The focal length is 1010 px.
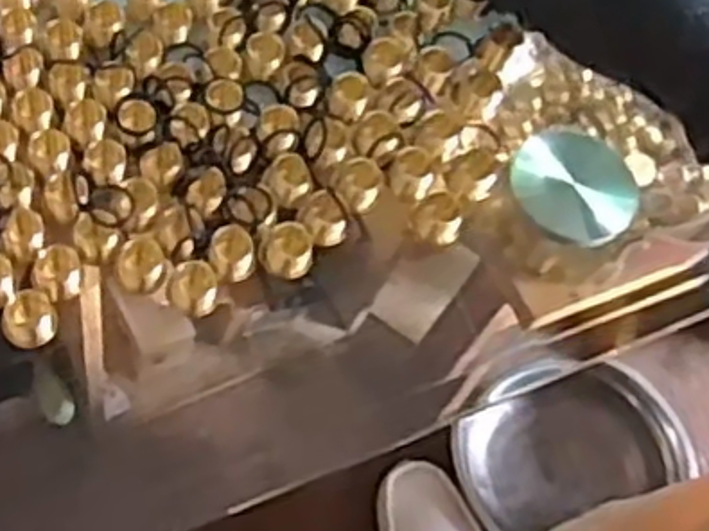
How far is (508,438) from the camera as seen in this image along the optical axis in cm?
93.8

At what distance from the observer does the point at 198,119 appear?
0.430 meters

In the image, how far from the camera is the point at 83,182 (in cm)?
41.0

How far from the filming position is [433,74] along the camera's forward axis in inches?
18.26

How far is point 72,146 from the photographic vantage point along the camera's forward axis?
41.8cm

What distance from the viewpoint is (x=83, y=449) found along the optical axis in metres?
0.826

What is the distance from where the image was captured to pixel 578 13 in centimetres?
42.9

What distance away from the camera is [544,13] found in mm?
442

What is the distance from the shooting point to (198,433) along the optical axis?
0.870m
